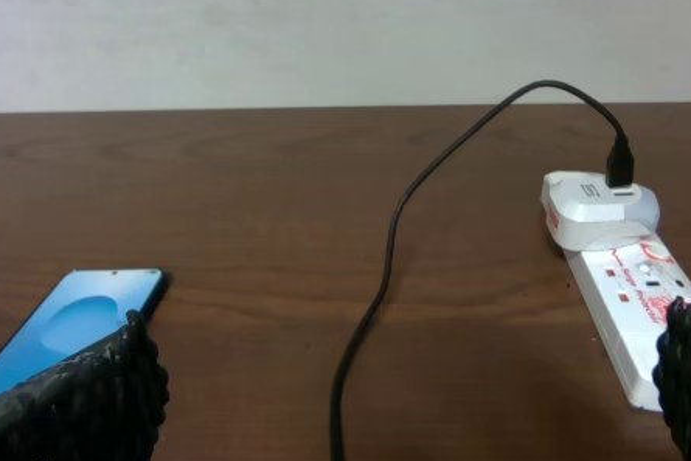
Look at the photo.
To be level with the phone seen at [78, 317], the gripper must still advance 18.4 centimeters.
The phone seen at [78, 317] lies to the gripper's left.
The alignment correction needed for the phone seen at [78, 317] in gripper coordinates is 20.8 centimeters left and 14.1 centimeters down.
